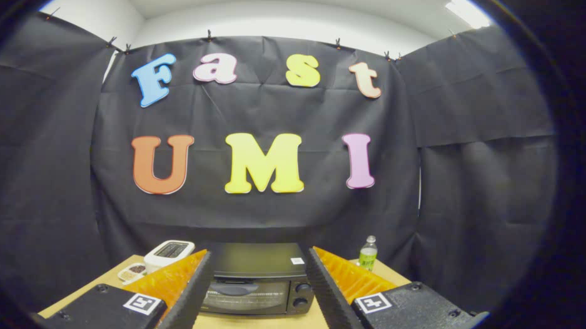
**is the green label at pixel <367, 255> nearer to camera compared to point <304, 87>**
Yes

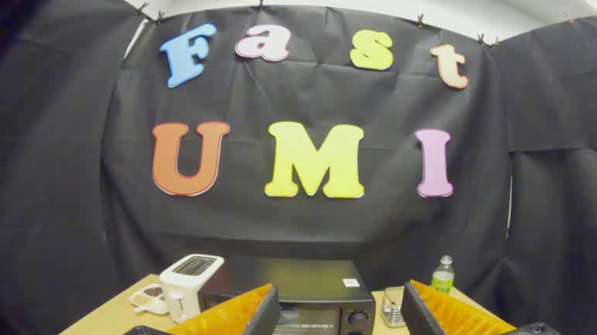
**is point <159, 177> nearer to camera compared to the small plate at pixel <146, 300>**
No

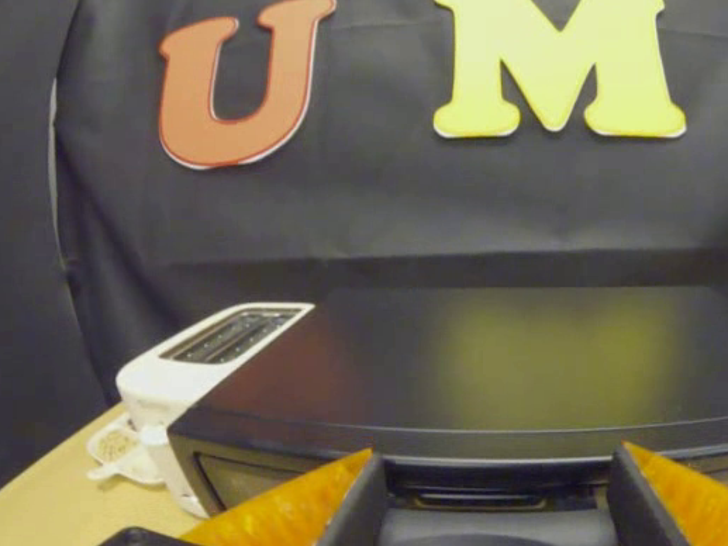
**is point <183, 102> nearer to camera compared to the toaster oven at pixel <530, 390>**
No

